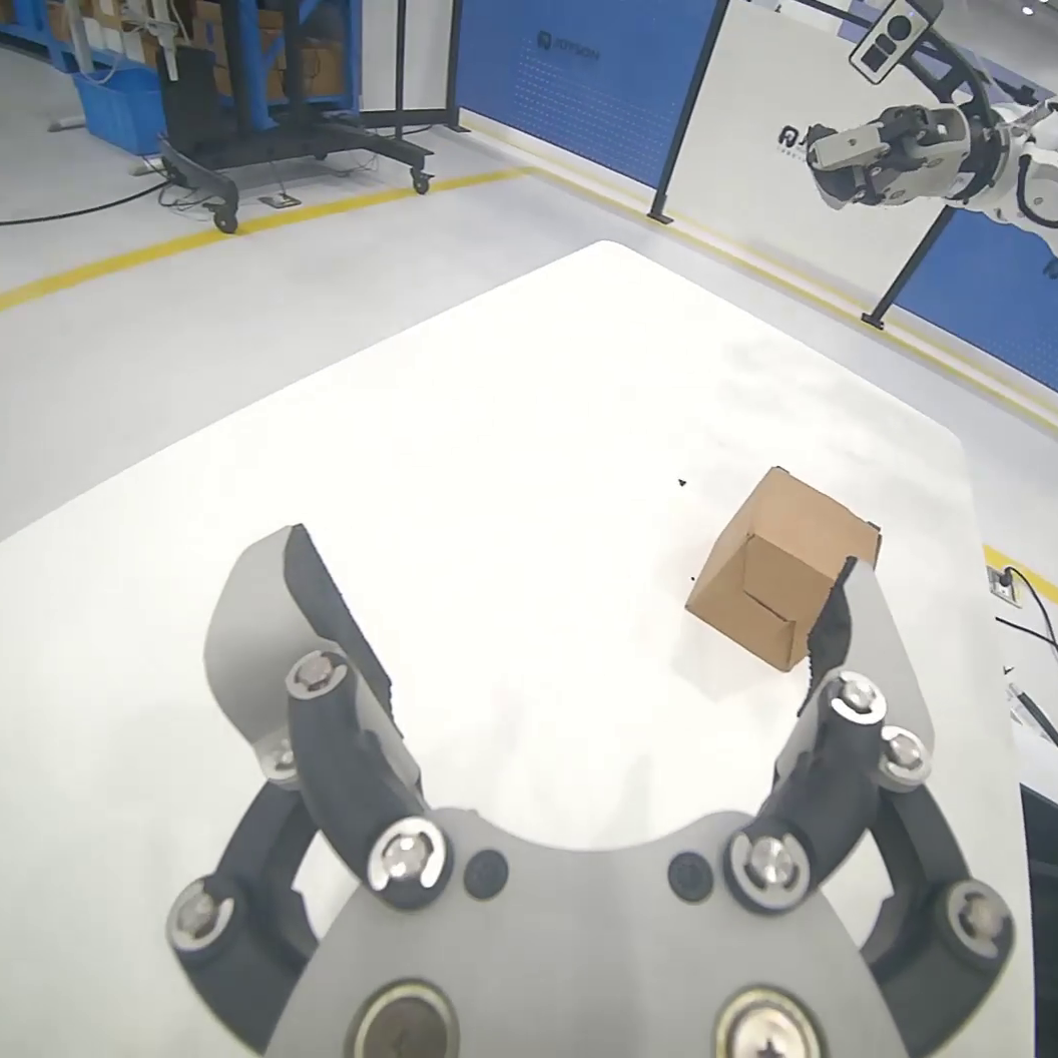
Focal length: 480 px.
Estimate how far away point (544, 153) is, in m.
2.887
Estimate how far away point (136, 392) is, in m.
1.058
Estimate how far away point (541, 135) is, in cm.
282.9
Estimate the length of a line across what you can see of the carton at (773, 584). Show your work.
Actual size ≈ 11.1 cm
Edges: (736, 642), (831, 498)
Apparent size = √((831 − 736)² + (642 − 498)²) = 173 px
